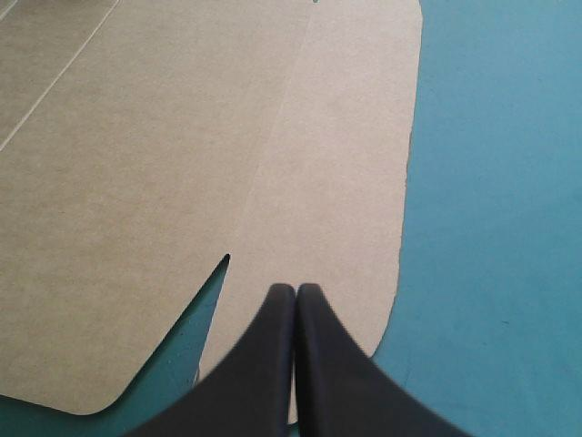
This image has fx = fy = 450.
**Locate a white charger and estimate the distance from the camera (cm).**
This photo doesn't show any white charger.

**Give a pixel on any board, and its distance along the optical axis in cm.**
(137, 182), 29.1 cm

